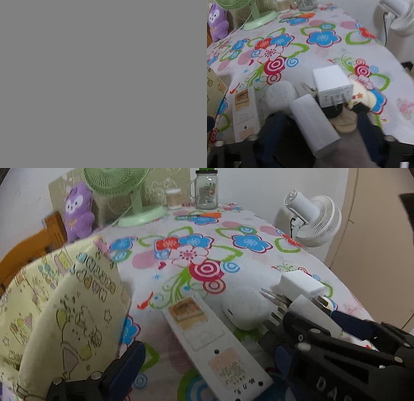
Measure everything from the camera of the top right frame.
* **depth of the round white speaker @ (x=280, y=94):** 0.16 m
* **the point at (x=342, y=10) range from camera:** 0.40 m
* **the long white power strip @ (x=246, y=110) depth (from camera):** 0.15 m
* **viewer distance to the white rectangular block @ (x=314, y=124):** 0.10 m
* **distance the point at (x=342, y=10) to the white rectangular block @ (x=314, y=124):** 0.45 m
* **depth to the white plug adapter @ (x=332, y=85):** 0.13 m
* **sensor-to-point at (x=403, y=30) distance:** 0.42 m
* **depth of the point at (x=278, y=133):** 0.09 m
